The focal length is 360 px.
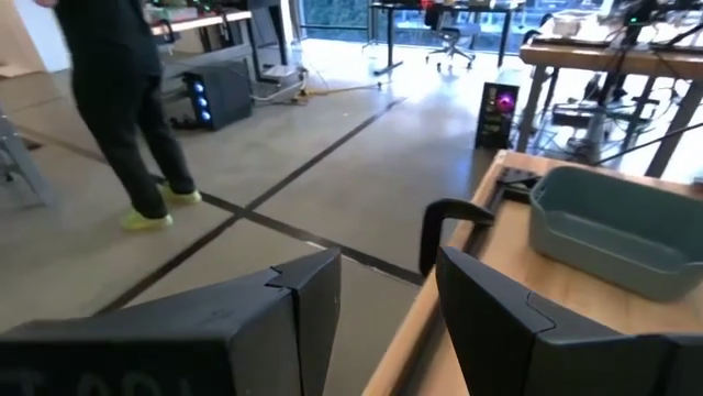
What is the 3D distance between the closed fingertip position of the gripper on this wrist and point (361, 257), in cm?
161.4

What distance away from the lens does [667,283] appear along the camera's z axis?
0.392 m

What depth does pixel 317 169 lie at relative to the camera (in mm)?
2434

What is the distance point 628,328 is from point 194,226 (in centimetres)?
196.1

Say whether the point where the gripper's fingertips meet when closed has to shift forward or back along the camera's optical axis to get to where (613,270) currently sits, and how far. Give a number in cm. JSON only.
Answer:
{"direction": "forward", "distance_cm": 31.5}

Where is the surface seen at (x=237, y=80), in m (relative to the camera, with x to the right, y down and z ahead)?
(-1.014, -1.041, 3.065)

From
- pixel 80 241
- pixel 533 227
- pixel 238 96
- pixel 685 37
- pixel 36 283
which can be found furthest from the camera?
pixel 238 96

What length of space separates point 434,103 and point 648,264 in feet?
10.333

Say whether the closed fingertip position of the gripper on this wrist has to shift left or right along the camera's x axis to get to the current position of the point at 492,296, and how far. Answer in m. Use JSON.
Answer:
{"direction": "right", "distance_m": 0.017}

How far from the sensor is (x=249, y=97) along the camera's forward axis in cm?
323.8

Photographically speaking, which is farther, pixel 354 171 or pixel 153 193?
pixel 354 171

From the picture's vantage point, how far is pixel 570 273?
0.460 meters

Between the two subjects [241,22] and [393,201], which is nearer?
[393,201]

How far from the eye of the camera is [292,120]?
125.72 inches

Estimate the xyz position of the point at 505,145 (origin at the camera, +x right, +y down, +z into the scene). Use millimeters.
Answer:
(1055, -389, 2482)

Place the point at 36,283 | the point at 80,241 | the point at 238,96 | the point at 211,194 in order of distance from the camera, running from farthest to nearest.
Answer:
the point at 238,96
the point at 211,194
the point at 80,241
the point at 36,283

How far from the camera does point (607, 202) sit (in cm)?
51.4

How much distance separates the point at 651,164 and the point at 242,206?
2.076m

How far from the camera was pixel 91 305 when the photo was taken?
4.960 ft

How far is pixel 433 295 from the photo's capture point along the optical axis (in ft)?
1.397

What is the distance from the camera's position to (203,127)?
10.006ft

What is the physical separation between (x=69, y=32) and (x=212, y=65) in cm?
159.8

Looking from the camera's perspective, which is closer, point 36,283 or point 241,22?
point 36,283

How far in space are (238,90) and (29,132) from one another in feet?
6.385

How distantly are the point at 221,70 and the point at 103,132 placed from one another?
1526mm

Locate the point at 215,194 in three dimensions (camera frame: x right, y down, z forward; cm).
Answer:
(-86.9, -4.6, 221.6)

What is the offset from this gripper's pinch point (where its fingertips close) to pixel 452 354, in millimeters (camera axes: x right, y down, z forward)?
(91, 141, 262)
